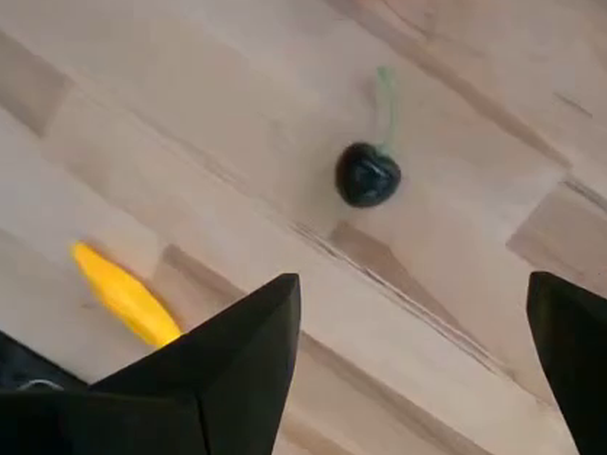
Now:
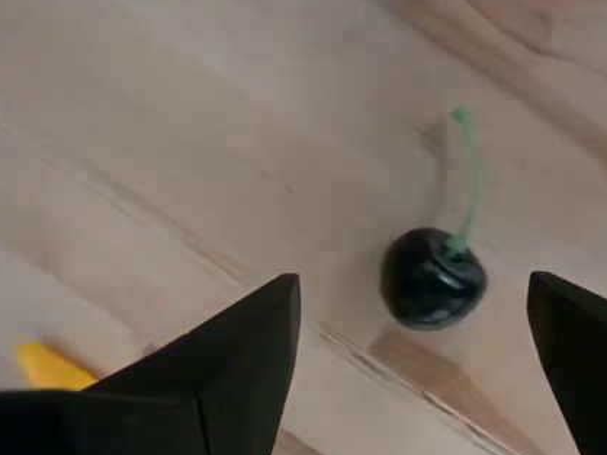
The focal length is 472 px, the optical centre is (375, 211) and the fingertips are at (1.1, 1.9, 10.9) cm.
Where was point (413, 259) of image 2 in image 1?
[354, 157]
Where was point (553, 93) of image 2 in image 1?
[438, 61]
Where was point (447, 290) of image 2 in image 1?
[376, 175]
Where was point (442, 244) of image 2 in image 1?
[373, 150]
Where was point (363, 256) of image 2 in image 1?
[323, 166]
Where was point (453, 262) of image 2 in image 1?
[380, 160]
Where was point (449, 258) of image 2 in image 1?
[377, 157]
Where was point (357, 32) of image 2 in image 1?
[321, 25]
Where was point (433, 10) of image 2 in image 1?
[368, 12]
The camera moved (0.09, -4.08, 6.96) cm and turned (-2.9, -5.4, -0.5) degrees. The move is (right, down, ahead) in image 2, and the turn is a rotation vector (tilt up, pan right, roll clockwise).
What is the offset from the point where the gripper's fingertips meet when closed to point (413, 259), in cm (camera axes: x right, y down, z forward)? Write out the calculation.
Match in image 1: (354, 157)
Lens distortion: small
With the camera's turn undone = (354, 157) rotated by (2.9, 5.4, 0.5) degrees = (399, 133)
Disparity in y = 133 - 259 = -126 px
Pixels from centre = 133 - 211 = -78 px
Depth = (focal length * move down - pixels from centre * move ahead) / disparity = (472 * (-4.08) - (-78) * 6.96) / (-126) = (-1925.76 - (-542.88)) / (-126) = -1382.88 / (-126) = 11.0 cm
Right of the camera = (x - centre x) * depth / focal length = (413 - 375) * 11.0 / 472 = 0.9 cm
Down from the camera = (y - centre y) * depth / focal length = (259 - 211) * 11.0 / 472 = 1.1 cm
Offset = (right, down, depth) - fingertips = (0.9, 1.1, 11.0) - (1.1, 1.9, 10.9) = (-0.2, -0.8, 0.1) cm
Is that point where the fingertips would close? yes
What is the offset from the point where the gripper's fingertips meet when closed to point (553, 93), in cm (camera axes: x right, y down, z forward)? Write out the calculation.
Match in image 1: (438, 61)
Lens distortion: small
With the camera's turn undone = (438, 61) rotated by (2.9, 5.4, 0.5) degrees = (487, 32)
Disparity in x = 487 - 553 = -66 px
Pixels from centre = 487 - 375 = 112 px
Depth = (focal length * move right - pixels from centre * move ahead) / disparity = (472 * 0.09 - 112 * 6.96) / (-66) = (42.48 - 779.52) / (-66) = -737.04 / (-66) = 11.2 cm
Right of the camera = (x - centre x) * depth / focal length = (553 - 375) * 11.2 / 472 = 4.2 cm
Down from the camera = (y - centre y) * depth / focal length = (93 - 211) * 11.2 / 472 = -2.8 cm
Offset = (right, down, depth) - fingertips = (4.2, -2.8, 11.2) - (1.1, 1.9, 10.9) = (3.1, -4.7, 0.3) cm
Is that point where the fingertips would close? no
